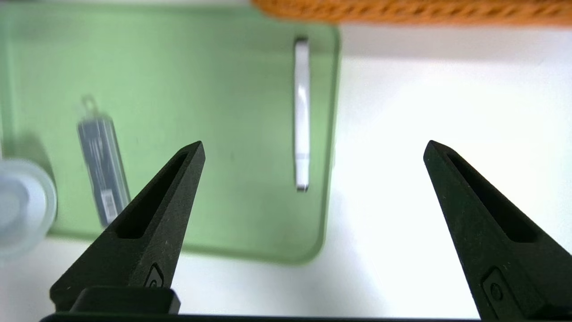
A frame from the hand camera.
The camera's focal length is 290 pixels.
nearer of point 469,229 and point 557,217: Point 469,229.
distance between point 557,217 and point 529,100: 12 centimeters.
point 393,118 depth: 30 centimeters.
point 199,301 vs point 426,104 closest: Point 426,104.
sensor-to-point 529,100 distance: 28 centimeters.
dist point 390,204 to point 393,118: 9 centimeters.
Euclidean distance point 199,301 to point 469,229: 34 centimeters.
